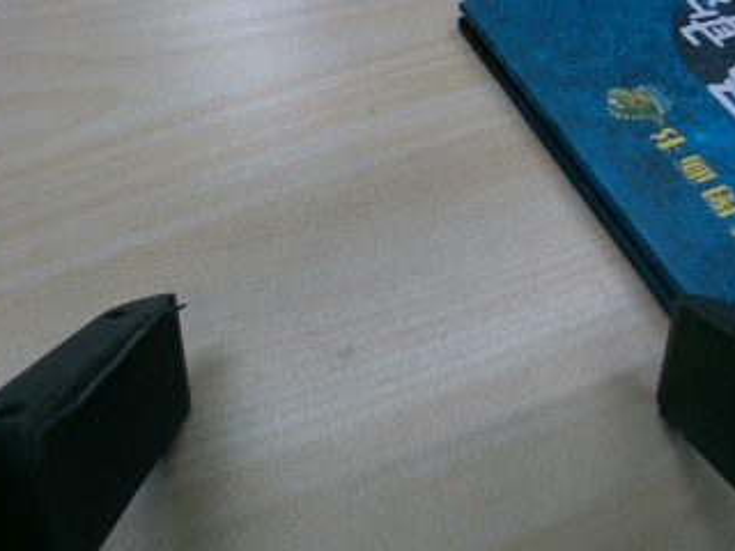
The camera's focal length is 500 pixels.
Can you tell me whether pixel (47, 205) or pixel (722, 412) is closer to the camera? pixel (722, 412)
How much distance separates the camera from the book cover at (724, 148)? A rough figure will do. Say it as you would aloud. twelve centimetres
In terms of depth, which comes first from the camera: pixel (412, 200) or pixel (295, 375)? pixel (295, 375)
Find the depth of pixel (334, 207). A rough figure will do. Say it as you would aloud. twelve centimetres
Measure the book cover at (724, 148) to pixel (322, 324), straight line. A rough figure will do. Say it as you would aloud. eleven centimetres
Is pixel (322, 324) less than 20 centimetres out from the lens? yes
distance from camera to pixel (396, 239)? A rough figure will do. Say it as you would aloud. eleven centimetres
